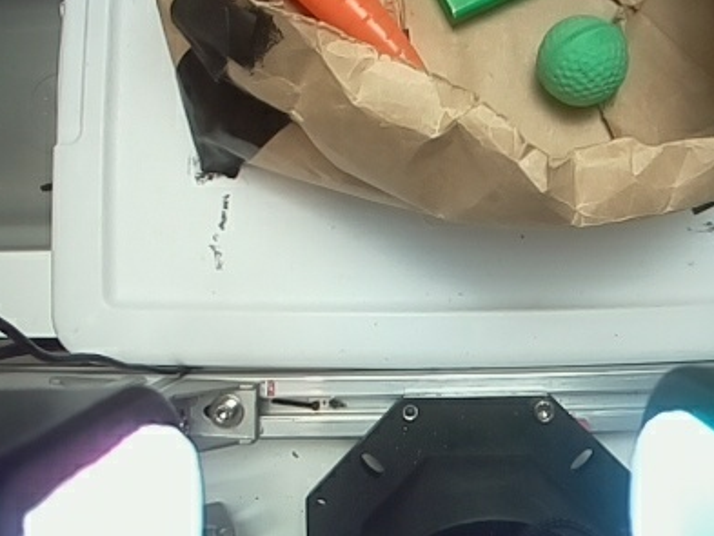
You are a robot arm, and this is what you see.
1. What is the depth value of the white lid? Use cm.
28.3
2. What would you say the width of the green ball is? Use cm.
3.9
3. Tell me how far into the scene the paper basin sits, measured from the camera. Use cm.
17.6
